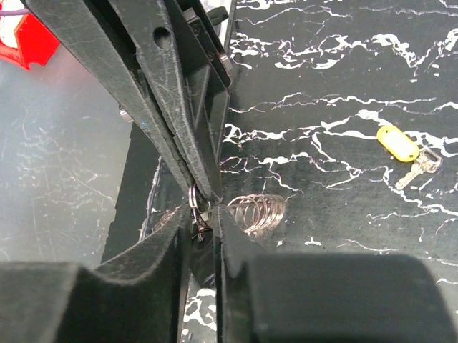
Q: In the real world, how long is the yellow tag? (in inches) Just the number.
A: 1.9
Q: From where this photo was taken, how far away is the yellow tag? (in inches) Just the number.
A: 12.9
